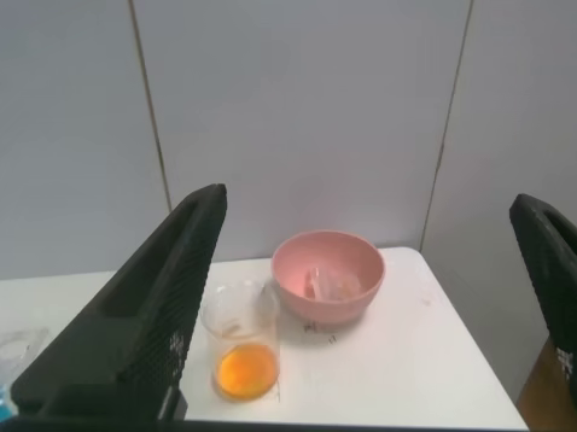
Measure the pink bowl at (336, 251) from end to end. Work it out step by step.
True size ≈ 14.0 cm
Edge pixels: (275, 277), (382, 277)
Apparent size = 382 − 275 = 107 px
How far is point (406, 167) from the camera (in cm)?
59.5
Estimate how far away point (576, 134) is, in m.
0.635
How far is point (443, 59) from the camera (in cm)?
51.7
